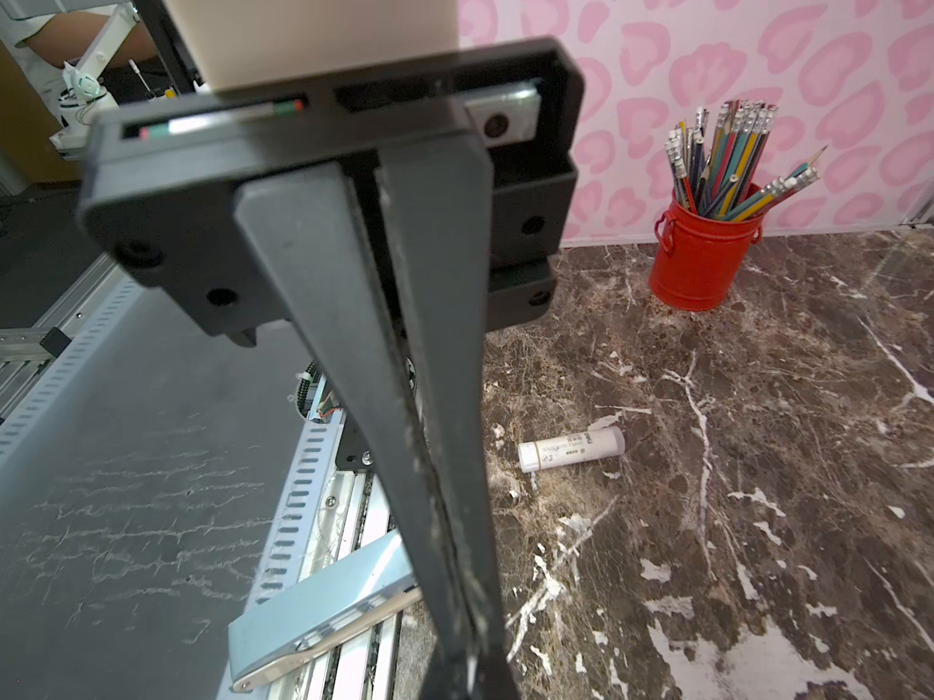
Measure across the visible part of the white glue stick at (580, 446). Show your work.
Actual span ≈ 9.9 cm
Endpoints: (519, 459), (623, 438)
Apparent span = √((623 − 519)² + (459 − 438)²) = 106 px
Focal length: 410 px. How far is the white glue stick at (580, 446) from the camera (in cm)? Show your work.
Depth = focal length × actual span ÷ apparent span = 410 × 9.9 ÷ 106 = 38.3 cm
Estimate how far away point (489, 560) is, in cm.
6.3
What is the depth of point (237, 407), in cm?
46.2
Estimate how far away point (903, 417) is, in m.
0.39
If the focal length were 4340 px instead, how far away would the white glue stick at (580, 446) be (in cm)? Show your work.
Depth = focal length × actual span ÷ apparent span = 4340 × 9.9 ÷ 106 = 405.3 cm
